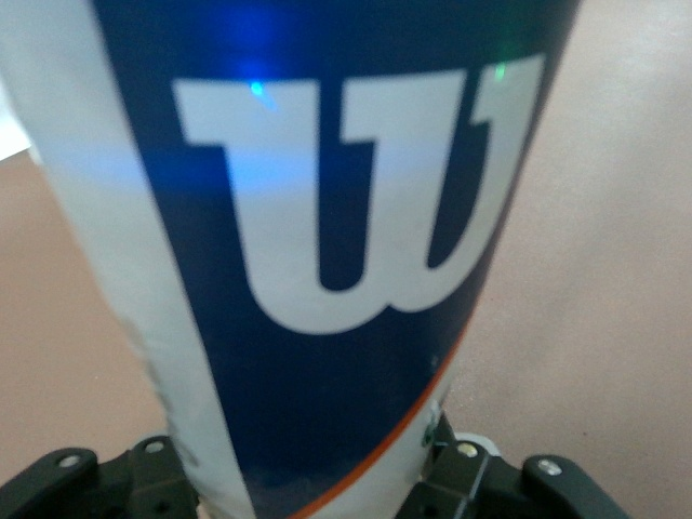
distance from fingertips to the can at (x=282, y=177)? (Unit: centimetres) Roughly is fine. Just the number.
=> 13
